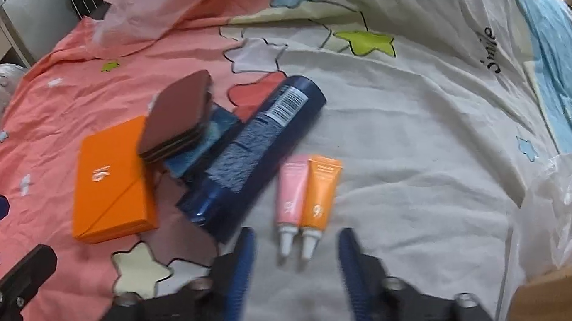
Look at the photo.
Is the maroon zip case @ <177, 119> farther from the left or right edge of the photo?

right

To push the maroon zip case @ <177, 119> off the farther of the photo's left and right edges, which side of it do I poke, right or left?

left

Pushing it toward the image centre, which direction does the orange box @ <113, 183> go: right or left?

right

